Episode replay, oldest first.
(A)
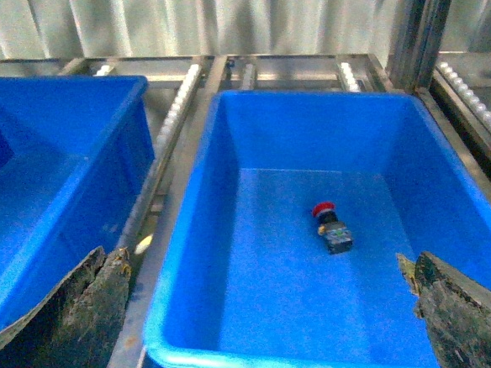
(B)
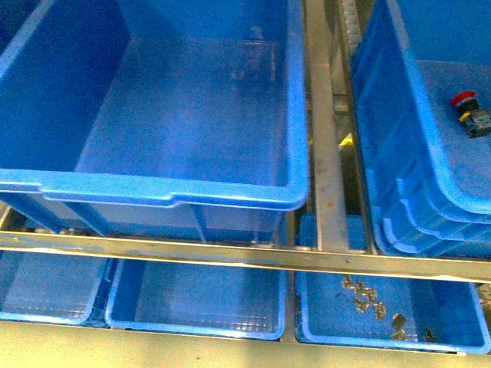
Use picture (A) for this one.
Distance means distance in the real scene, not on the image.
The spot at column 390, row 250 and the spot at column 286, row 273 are 6.5 inches apart.
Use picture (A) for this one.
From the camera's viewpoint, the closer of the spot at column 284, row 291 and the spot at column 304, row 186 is the spot at column 284, row 291.
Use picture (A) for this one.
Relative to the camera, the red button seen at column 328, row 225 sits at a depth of 20.4 inches.
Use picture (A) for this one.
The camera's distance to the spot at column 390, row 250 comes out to 20.0 inches.
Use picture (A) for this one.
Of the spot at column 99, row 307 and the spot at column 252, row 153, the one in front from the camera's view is the spot at column 99, row 307.
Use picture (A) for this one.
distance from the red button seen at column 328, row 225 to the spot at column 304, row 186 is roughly 5.2 inches
